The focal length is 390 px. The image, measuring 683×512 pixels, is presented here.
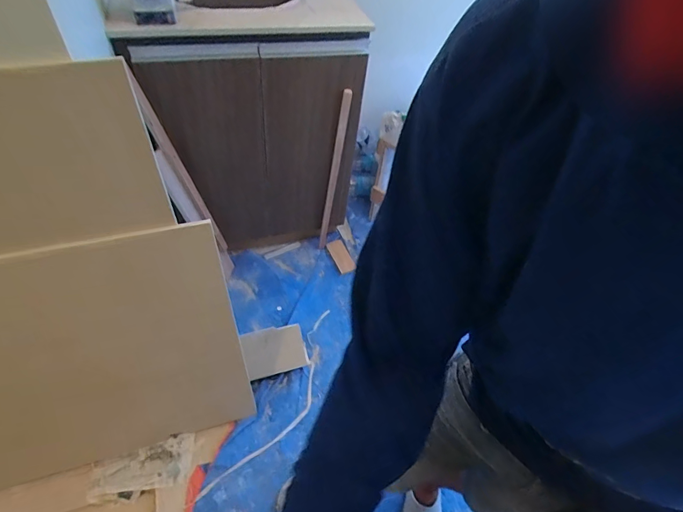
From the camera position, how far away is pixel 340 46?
1199mm

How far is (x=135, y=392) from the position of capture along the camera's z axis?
3.437 ft

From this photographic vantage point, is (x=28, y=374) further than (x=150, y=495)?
No

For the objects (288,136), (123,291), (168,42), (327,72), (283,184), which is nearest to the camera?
(123,291)

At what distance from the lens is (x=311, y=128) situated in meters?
1.474

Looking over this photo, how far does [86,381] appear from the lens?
3.210ft

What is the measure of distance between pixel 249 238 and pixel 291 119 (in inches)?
22.78

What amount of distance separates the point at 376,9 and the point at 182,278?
971 mm

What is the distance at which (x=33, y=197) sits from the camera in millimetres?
892

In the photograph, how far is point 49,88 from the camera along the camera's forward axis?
690 millimetres

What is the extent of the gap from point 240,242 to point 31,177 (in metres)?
0.915

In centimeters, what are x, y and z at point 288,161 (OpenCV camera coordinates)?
(-21.5, -38.1, 158.4)

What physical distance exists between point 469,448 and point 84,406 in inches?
37.52

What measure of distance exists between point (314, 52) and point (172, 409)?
3.658 feet

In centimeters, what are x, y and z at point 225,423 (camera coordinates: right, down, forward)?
(-35.8, 51.8, 122.1)

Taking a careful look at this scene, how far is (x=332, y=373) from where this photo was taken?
129.3 centimetres

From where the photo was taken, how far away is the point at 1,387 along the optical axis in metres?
0.893

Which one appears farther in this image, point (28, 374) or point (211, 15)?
point (211, 15)

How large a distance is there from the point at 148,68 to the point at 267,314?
879 millimetres

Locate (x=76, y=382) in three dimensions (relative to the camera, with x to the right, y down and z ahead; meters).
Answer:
(-0.651, 0.311, 0.969)

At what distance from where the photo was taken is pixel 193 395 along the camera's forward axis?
113.0cm

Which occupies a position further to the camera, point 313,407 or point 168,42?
point 313,407

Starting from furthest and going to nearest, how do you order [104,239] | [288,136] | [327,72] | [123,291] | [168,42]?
1. [288,136]
2. [327,72]
3. [168,42]
4. [123,291]
5. [104,239]
